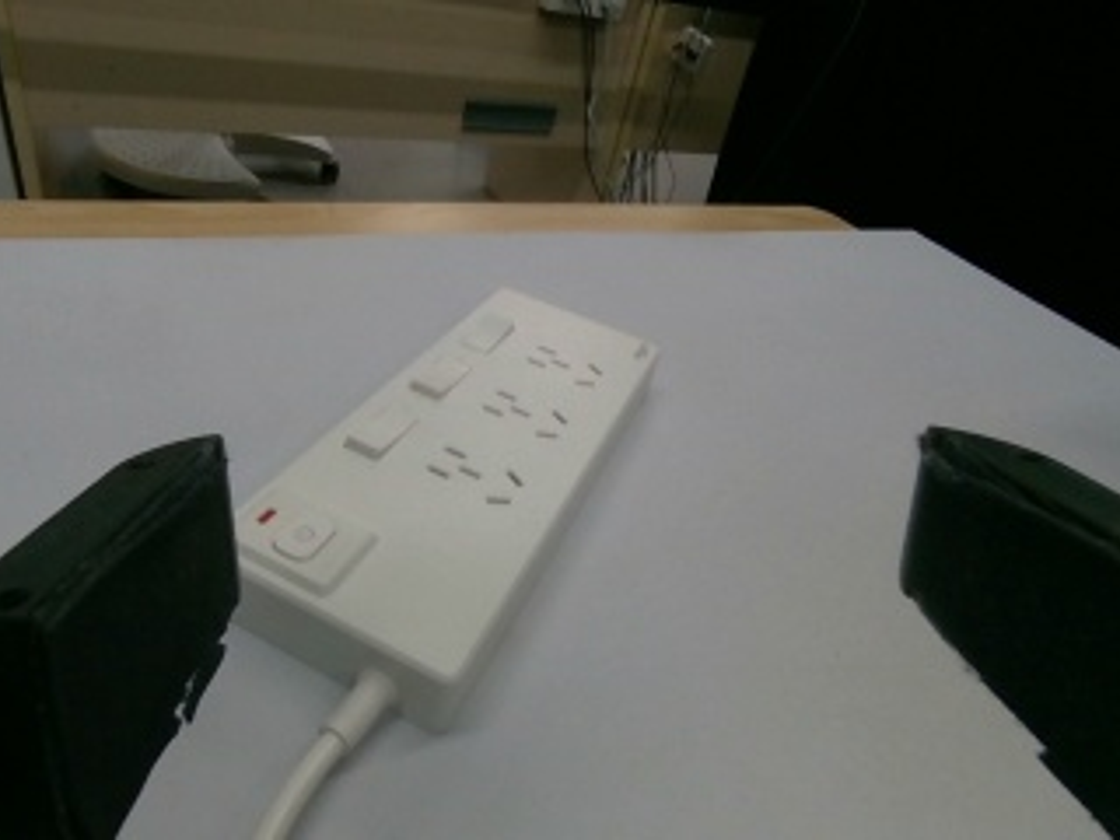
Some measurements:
The true width of the power strip at <400, 526> is 8.5 centimeters.
